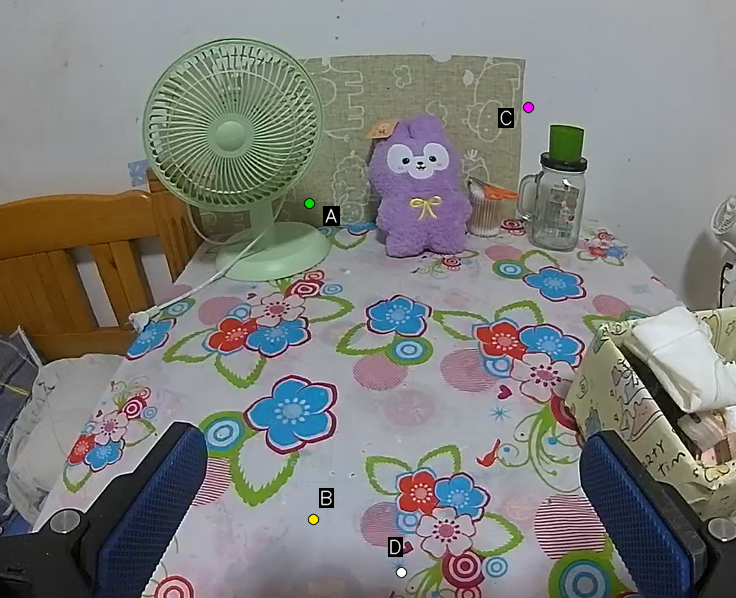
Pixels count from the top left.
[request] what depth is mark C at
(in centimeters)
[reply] 67.0 centimeters
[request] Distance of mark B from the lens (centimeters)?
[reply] 29.7 centimeters
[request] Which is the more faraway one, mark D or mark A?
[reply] mark A
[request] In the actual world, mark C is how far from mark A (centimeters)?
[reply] 40.7 centimeters
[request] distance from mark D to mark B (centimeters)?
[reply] 7.6 centimeters
